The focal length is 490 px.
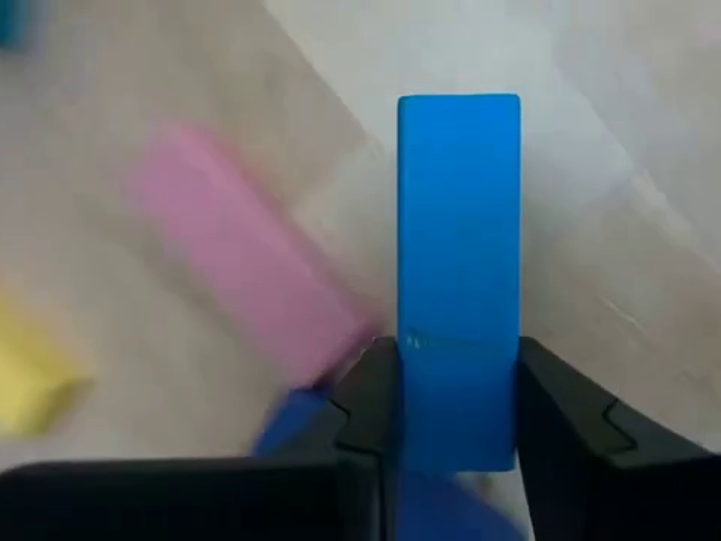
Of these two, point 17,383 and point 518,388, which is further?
point 17,383

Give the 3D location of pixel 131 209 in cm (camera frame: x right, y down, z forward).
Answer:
(-6.7, -1.8, 15.2)

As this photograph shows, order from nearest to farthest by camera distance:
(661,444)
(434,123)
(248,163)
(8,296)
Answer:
(661,444)
(434,123)
(248,163)
(8,296)

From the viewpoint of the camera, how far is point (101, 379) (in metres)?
0.162

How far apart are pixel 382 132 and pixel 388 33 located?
2.5cm

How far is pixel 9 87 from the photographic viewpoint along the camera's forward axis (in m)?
0.160

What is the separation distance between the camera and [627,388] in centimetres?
11.5

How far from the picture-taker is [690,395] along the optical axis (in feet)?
0.364

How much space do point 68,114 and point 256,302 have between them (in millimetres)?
86

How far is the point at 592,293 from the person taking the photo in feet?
0.379

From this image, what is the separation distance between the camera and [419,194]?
0.089 meters

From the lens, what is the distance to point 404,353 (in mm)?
93

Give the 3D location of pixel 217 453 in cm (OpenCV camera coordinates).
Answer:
(-4.3, 5.5, 15.2)

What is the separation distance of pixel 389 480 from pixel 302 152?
0.091 meters

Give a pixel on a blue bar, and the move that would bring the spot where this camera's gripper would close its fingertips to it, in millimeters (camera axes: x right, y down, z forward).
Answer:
[457,226], offset (-4, -27, -19)

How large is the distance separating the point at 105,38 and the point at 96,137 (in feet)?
0.093

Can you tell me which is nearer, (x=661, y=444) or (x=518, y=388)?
(x=661, y=444)

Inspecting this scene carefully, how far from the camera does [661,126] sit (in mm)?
107
